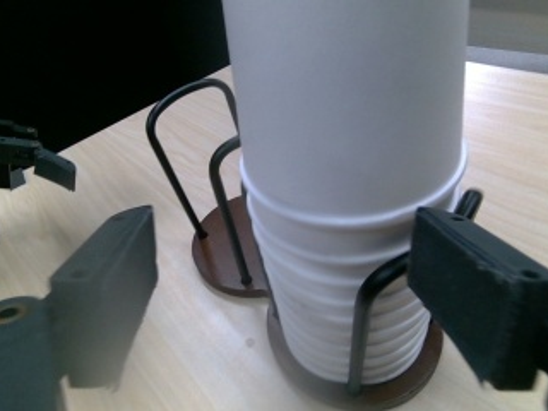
Find the depth of the cups at (348, 172). Roughly is fine. Tell me briefly.
Answer: Close to 11 cm.
How far is the spot at pixel (309, 156) from where the picture was taken? Roughly is fine. Tell me briefly.
Answer: 11 cm.
What's the distance from my viewpoint to the spot at pixel (242, 261)? Roughly is fine. Tell me briefly.
Answer: That's 26 cm.
